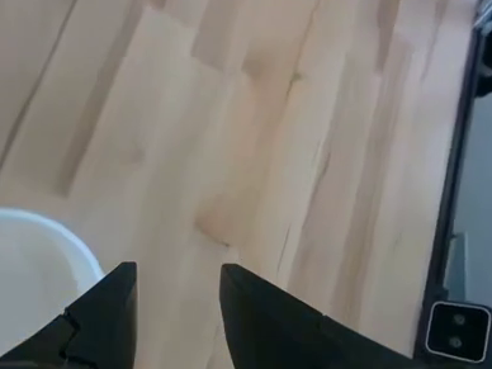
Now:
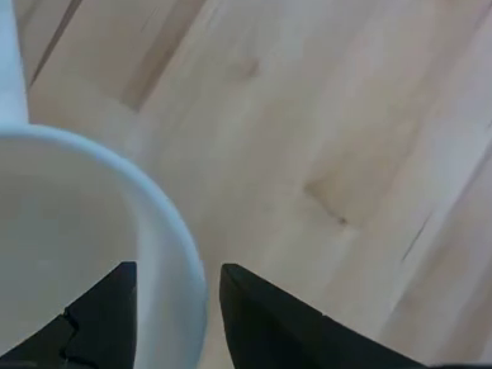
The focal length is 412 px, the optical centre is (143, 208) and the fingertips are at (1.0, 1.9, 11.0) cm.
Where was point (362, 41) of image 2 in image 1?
[210, 121]
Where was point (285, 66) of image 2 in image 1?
[163, 146]
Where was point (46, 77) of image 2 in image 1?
[3, 178]
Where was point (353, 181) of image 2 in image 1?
[229, 214]
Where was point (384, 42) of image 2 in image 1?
[225, 119]
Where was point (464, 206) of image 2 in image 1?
[312, 218]
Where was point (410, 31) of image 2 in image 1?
[240, 110]
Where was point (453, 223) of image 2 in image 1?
[308, 233]
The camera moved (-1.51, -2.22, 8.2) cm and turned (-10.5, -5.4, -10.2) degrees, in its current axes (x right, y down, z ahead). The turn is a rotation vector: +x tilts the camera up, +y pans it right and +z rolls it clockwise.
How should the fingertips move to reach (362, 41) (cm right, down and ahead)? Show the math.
In image 1: (210, 121)
Lens distortion: small
Corrected for the turn = (210, 121) rotated by (10.5, 5.4, 10.2) degrees = (278, 54)
Shift in x = 278 − 362 = -84 px
Pixels from centre = 278 − 143 = 135 px
Depth = (focal length × move right − pixels from centre × move ahead) / shift = (412 × (-1.51) − 135 × 8.2) / (-84) = (-622.12 − 1107) / (-84) = -1729.12 / (-84) = 20.6 cm
Right of the camera ≈ 11.1 cm
Down from the camera ≈ -8.5 cm
From the fingertips = (right, down, depth) − fingertips = (11.1, -8.5, 20.6) − (1.0, 1.9, 11.0) = (10.1, -10.4, 9.6) cm
Between the fingers? no
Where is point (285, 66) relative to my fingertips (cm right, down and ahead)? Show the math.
In image 1: (163, 146)
Lens distortion: small
Corrected for the turn = (163, 146) rotated by (10.5, 5.4, 10.2) degrees = (222, 73)
Shift in x = 222 − 285 = -63 px
Pixels from centre = 222 − 143 = 79 px
Depth = (focal length × move right − pixels from centre × move ahead) / shift = (412 × (-1.51) − 79 × 8.2) / (-63) = (-622.12 − 647.8) / (-63) = -1269.92 / (-63) = 20.2 cm
Right of the camera = (x − centre x) × depth / focal length = (285 − 143) × 20.2 / 412 = 7.0 cm
Down from the camera = (y − centre y) × depth / focal length = (66 − 208) × 20.2 / 412 = -7.0 cm
From the fingertips = (right, down, depth) − fingertips = (7.0, -7.0, 20.2) − (1.0, 1.9, 11.0) = (6.0, -8.9, 9.2) cm
Between the fingers? no
